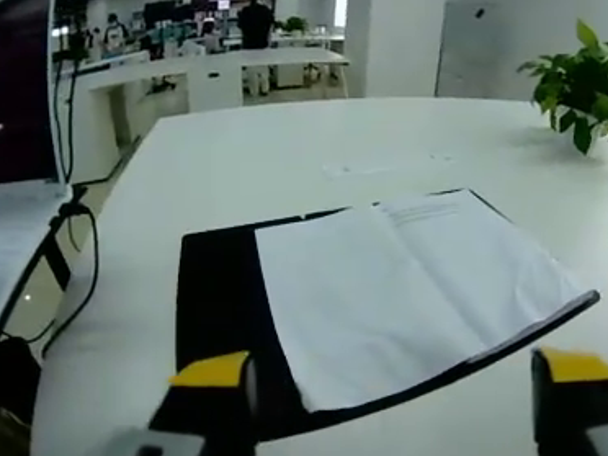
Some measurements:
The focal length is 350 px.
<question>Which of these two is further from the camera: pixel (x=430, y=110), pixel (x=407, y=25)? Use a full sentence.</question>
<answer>Of pixel (x=430, y=110) and pixel (x=407, y=25), the one farther from the camera is pixel (x=407, y=25).</answer>
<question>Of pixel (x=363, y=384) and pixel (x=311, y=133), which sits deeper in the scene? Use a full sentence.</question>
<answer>Of the pair pixel (x=363, y=384) and pixel (x=311, y=133), the one farther out is pixel (x=311, y=133).</answer>
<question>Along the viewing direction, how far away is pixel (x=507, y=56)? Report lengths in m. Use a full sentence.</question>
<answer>The image puts pixel (x=507, y=56) at a depth of 2.51 m.</answer>
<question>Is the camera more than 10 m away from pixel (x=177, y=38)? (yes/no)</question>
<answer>no</answer>
